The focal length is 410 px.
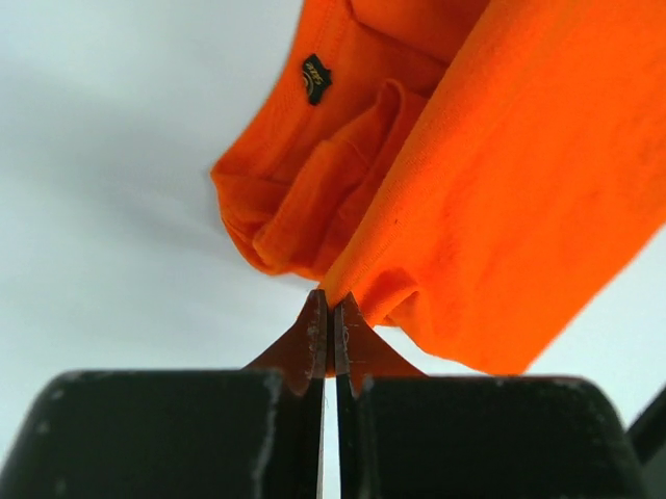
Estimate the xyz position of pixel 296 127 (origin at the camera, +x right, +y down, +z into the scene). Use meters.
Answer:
(-0.018, -0.060, 0.205)

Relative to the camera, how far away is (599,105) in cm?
20.3

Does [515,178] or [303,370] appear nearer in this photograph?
[303,370]

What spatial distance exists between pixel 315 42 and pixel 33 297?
0.686ft

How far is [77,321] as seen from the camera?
0.24m

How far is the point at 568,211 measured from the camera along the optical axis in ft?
0.74

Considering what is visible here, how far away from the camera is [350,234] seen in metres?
0.20

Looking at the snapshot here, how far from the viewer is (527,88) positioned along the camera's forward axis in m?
0.19

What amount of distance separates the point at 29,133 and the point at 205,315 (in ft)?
0.42

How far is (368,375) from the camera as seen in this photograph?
76 mm

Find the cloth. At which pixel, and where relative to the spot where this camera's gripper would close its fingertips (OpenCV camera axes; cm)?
(489, 187), offset (8.2, -4.8, 5.8)

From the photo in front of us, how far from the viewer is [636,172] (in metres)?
0.22

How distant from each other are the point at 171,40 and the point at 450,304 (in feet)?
0.64

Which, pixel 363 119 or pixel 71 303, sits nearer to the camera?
pixel 363 119

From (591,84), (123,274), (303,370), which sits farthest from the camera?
(123,274)

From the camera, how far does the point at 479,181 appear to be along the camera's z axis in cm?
20.4

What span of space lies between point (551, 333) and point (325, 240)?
6.36 inches

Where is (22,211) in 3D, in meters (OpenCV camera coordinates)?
(-0.163, -0.019, 0.215)
